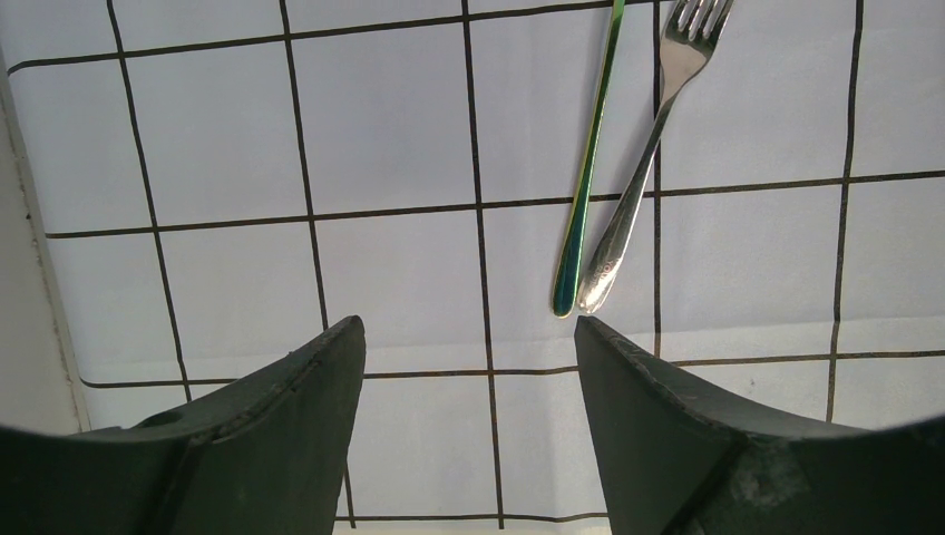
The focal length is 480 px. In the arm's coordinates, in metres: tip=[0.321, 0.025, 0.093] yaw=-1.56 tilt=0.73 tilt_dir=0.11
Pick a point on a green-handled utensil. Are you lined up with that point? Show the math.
Green-handled utensil: at (568, 266)
Where the gripper would land if lowered vertically: (487, 278)
Error right in the picture ≈ 0.039 m
Error up in the picture ≈ 0.006 m
Picture right, in the arm's axes = (cos(yaw), sin(yaw)) = (cos(-1.56), sin(-1.56)) = (0.011, -1.000)
Picture up, in the arm's axes = (-sin(yaw), cos(yaw)) = (1.000, 0.011)
Move = error right · picture right + error up · picture up = 0.039 · (0.011, -1.000) + 0.006 · (1.000, 0.011) = (0.006, -0.039) m
New position = tip + move = (0.321, 0.025) + (0.006, -0.039) = (0.327, -0.014) m
Length of the move = √(0.006² + (-0.039)²) = 0.039 m
Lined up (within 0.02 m)? 0.039 ≥ 0.02, so no
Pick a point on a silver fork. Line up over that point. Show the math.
Silver fork: at (697, 25)
Where the gripper would land if lowered vertically: (487, 278)
Error right in the picture ≈ 0.091 m
Error up in the picture ≈ 0.111 m
Picture right, in the arm's axes = (cos(yaw), sin(yaw)) = (cos(-1.56), sin(-1.56)) = (0.011, -1.000)
Picture up, in the arm's axes = (-sin(yaw), cos(yaw)) = (1.000, 0.011)
Move = error right · picture right + error up · picture up = 0.091 · (0.011, -1.000) + 0.111 · (1.000, 0.011) = (0.112, -0.090) m
New position = tip + move = (0.321, 0.025) + (0.112, -0.090) = (0.433, -0.065) m
Length of the move = √(0.112² + (-0.090)²) = 0.144 m
Already lined up (within 0.02 m)? 0.144 ≥ 0.02, so no
